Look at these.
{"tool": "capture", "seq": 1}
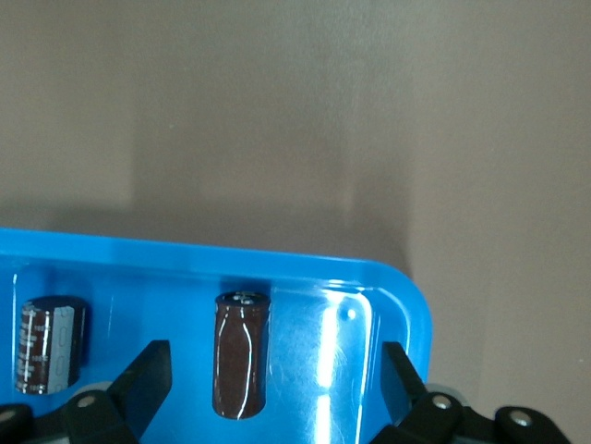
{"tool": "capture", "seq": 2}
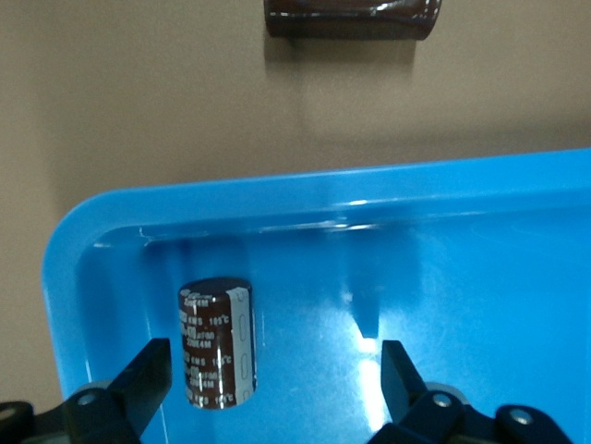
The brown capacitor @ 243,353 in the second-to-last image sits 183 mm from the camera.
